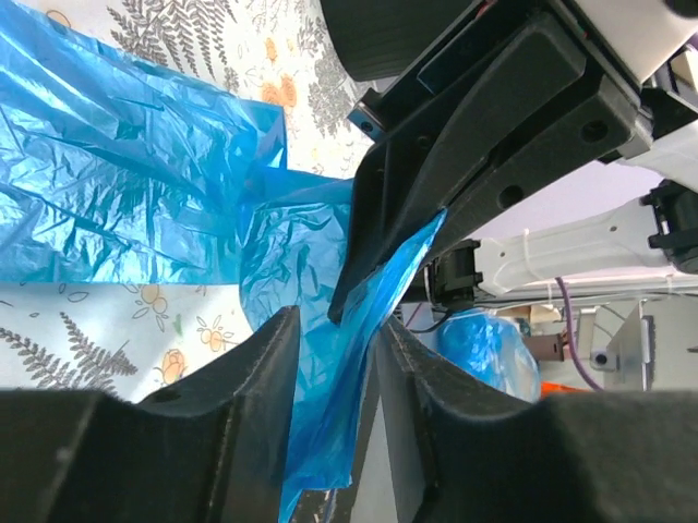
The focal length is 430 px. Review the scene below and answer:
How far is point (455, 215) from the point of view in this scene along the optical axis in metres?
0.159

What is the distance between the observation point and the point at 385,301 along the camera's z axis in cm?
13.9

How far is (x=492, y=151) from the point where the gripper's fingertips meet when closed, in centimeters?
8.0

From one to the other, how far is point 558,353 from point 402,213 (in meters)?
3.221

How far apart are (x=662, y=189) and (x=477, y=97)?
392 millimetres

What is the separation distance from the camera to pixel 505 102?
13.6 cm

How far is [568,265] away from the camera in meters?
0.480

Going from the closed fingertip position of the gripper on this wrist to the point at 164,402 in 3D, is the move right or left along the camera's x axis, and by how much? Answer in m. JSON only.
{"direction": "left", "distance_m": 0.027}

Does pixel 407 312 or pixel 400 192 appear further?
pixel 407 312

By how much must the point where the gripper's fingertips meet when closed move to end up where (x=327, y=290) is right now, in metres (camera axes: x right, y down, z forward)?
(-0.004, -0.007, 0.035)

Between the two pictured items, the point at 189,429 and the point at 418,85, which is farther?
the point at 418,85

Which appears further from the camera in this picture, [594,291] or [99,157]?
[594,291]

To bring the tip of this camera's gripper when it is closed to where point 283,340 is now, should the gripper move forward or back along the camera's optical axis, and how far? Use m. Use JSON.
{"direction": "back", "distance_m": 0.035}

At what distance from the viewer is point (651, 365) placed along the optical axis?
76.3 cm

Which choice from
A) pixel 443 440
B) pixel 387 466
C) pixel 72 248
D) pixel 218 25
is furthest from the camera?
pixel 387 466

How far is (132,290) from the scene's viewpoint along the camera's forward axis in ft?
0.713

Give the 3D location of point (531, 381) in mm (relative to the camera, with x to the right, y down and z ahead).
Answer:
(492, 299, 1093)

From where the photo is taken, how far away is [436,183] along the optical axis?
5.99 inches

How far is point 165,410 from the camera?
0.207 ft

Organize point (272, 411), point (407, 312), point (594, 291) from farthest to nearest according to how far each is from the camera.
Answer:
point (594, 291) > point (407, 312) > point (272, 411)

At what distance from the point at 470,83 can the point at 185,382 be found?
0.133 m

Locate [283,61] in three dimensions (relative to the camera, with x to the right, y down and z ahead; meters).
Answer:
(-0.053, -0.190, 0.397)

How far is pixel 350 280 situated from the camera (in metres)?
0.170

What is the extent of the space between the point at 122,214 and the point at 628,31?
0.680 feet

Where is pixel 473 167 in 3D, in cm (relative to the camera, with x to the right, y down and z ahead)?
(4.7, -3.4, 15.0)

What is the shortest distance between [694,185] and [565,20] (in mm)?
273

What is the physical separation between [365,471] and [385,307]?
0.418 meters
